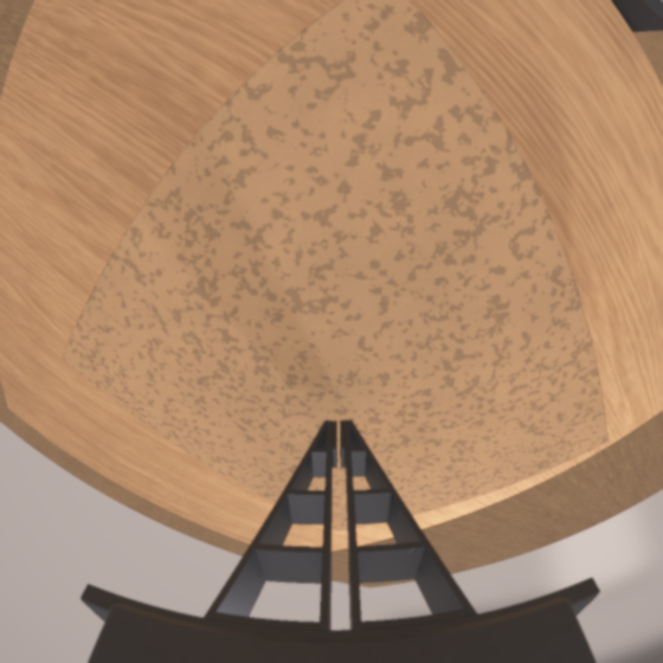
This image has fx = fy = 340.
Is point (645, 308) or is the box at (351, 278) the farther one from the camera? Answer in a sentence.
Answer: Depth comparison of point (645, 308) and the box at (351, 278): the farther is point (645, 308).
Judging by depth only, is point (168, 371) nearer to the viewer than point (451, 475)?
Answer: yes
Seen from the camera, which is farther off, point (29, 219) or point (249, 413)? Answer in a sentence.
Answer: As for point (29, 219) and point (249, 413), the farther away is point (29, 219).
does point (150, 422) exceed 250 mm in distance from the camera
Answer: no
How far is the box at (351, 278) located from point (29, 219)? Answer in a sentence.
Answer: The straight-line distance between the box at (351, 278) and point (29, 219) is 293 mm.
